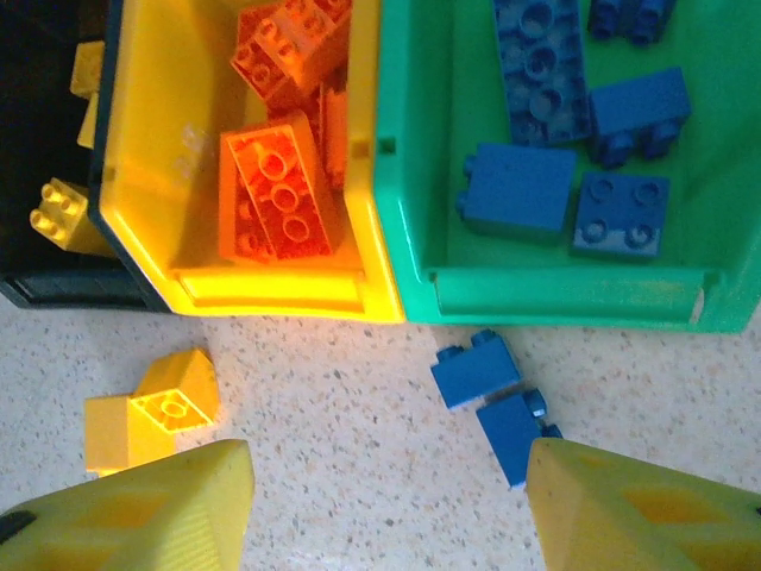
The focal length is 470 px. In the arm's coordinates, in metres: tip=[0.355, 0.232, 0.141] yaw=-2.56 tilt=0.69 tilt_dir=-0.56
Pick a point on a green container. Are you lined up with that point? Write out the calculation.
Green container: pixel (440, 95)
Where the gripper would land, going straight down: (477, 408)
Error right in the image ≈ -0.006 m
Error up in the image ≈ 0.135 m
Image right, in the arm's axes = (cos(yaw), sin(yaw)) = (cos(-2.56), sin(-2.56)) = (-0.836, -0.549)
Image up, in the arm's axes = (-sin(yaw), cos(yaw)) = (0.549, -0.836)
Move = error right · image right + error up · image up = -0.006 · (-0.836, -0.549) + 0.135 · (0.549, -0.836) = (0.079, -0.110) m
New position = tip + move = (0.355, 0.232) + (0.079, -0.110) = (0.434, 0.122) m
Distance to move = √(0.079² + (-0.110)²) = 0.135 m
Lined up (within 0.02 m)? 0.135 ≥ 0.02, so no
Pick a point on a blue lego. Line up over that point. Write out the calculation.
Blue lego: pixel (538, 30)
Where the gripper would land, going straight down: (477, 408)
Error right in the image ≈ 0.036 m
Error up in the image ≈ 0.149 m
Image right, in the arm's axes = (cos(yaw), sin(yaw)) = (cos(-2.56), sin(-2.56)) = (-0.836, -0.549)
Image up, in the arm's axes = (-sin(yaw), cos(yaw)) = (0.549, -0.836)
Move = error right · image right + error up · image up = 0.036 · (-0.836, -0.549) + 0.149 · (0.549, -0.836) = (0.052, -0.144) m
New position = tip + move = (0.355, 0.232) + (0.052, -0.144) = (0.407, 0.088) m
Distance to move = √(0.052² + (-0.144)²) = 0.153 m
Lined up before the move (within 0.02 m)? 0.153 ≥ 0.02, so no
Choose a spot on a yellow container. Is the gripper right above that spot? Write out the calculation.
Yellow container: pixel (181, 94)
Where the gripper would land, going straight down: (477, 408)
Error right in the image ≈ -0.127 m
Error up in the image ≈ 0.148 m
Image right, in the arm's axes = (cos(yaw), sin(yaw)) = (cos(-2.56), sin(-2.56)) = (-0.836, -0.549)
Image up, in the arm's axes = (-sin(yaw), cos(yaw)) = (0.549, -0.836)
Move = error right · image right + error up · image up = -0.127 · (-0.836, -0.549) + 0.148 · (0.549, -0.836) = (0.187, -0.054) m
New position = tip + move = (0.355, 0.232) + (0.187, -0.054) = (0.542, 0.178) m
Distance to move = √(0.187² + (-0.054)²) = 0.195 m
Lined up (within 0.02 m)? 0.195 ≥ 0.02, so no
